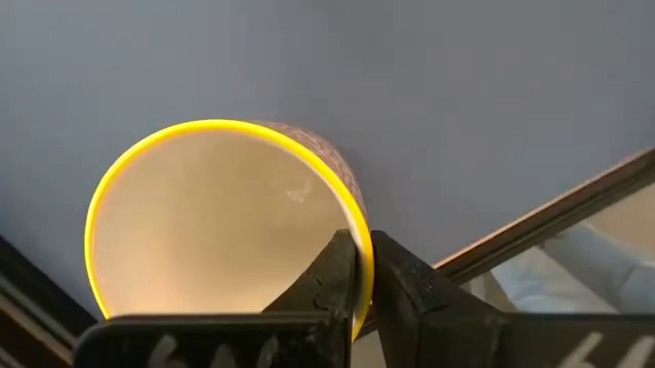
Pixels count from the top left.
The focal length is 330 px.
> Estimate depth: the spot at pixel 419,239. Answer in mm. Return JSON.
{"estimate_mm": 218}
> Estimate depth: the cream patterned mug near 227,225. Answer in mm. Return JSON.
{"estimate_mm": 138}
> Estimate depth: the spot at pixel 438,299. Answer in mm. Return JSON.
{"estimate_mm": 62}
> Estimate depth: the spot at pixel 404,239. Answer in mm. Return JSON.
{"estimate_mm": 219}
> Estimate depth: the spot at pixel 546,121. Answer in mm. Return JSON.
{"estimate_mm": 187}
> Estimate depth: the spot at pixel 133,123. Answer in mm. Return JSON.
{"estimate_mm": 203}
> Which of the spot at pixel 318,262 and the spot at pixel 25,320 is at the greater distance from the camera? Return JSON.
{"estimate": "spot at pixel 25,320"}
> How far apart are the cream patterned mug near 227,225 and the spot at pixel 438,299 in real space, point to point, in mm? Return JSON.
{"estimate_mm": 98}
